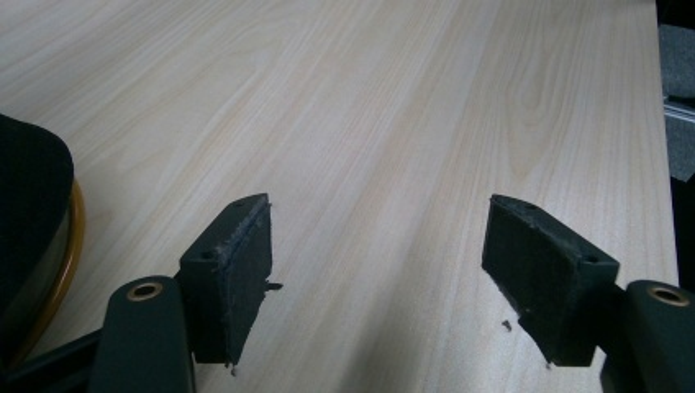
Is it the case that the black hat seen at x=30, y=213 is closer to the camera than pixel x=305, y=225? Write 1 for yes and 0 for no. 1
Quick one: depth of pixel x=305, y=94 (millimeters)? I'd say 207 millimeters.
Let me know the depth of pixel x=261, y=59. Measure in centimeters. Roughly 22.4 centimeters from the viewpoint.
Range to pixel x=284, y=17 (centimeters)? Estimated at 24.9 centimeters.
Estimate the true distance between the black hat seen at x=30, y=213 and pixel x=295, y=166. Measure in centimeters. Roughly 10.3 centimeters in a straight line.
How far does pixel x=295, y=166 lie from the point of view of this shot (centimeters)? Roughly 17.9 centimeters.
